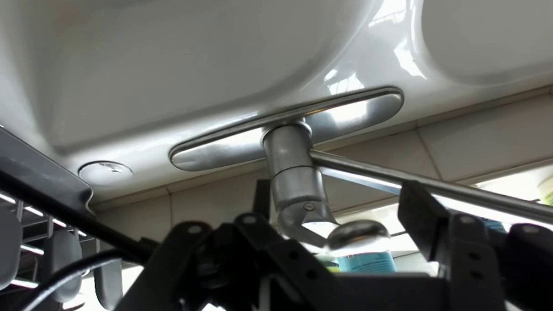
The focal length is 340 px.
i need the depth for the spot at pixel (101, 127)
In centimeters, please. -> 31.0
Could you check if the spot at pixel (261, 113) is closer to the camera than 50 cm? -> yes
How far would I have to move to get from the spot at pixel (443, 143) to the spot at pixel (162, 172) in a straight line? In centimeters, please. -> 31.5
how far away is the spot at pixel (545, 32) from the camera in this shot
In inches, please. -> 12.7
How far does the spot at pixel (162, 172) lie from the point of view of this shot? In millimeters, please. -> 376
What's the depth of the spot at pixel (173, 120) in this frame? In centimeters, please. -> 31.6
